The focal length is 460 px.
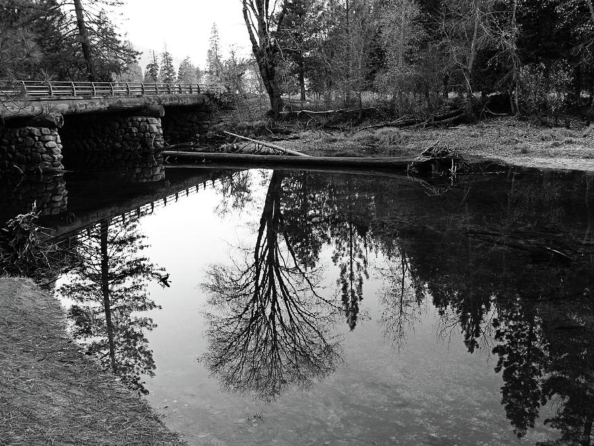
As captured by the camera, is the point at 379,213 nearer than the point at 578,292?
No

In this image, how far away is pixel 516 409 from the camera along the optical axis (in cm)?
469

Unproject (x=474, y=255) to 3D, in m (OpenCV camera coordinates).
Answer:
(3.51, 0.64, 9.09)

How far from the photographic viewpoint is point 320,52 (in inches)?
1427

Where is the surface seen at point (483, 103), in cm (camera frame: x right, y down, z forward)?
(1181, -758, 2917)

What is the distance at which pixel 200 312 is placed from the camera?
24.5 ft

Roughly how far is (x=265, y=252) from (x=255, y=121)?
24856 millimetres

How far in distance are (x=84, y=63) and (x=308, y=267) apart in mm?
33299

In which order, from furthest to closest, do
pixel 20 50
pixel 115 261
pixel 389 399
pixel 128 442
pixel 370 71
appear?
pixel 370 71, pixel 115 261, pixel 20 50, pixel 389 399, pixel 128 442

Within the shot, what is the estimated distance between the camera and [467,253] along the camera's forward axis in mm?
9220

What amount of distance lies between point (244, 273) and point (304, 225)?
3349mm

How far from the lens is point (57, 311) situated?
711cm

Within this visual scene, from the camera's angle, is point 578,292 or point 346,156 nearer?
point 578,292

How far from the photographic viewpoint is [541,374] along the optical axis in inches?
208

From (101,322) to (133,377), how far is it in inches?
71.5

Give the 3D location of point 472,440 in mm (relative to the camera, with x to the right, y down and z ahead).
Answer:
(1625, 2005, 4259)

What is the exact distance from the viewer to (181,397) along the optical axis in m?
5.17

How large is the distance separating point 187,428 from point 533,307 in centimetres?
523

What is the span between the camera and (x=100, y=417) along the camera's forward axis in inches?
173

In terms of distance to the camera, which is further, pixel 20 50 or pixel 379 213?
pixel 379 213

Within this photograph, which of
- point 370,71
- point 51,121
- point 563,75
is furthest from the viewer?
point 370,71

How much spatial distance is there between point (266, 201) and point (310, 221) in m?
3.19

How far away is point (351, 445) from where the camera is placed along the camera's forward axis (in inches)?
167
